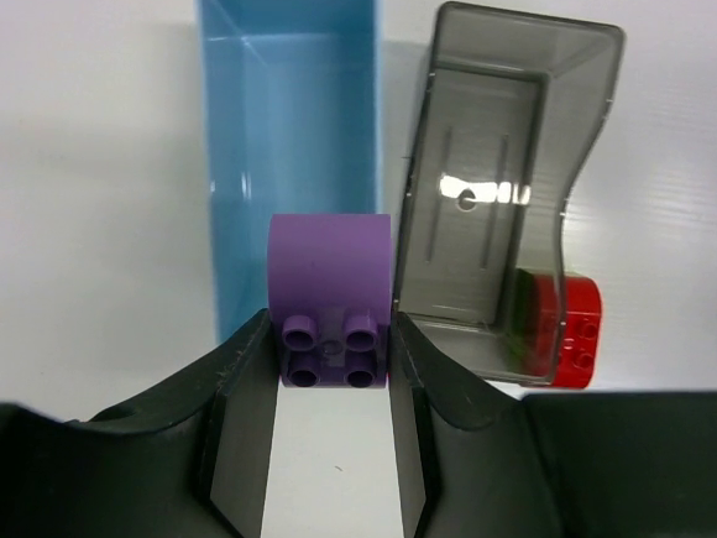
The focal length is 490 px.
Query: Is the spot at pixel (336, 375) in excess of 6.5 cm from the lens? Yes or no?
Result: Yes
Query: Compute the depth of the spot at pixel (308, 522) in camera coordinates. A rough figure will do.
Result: 12 in
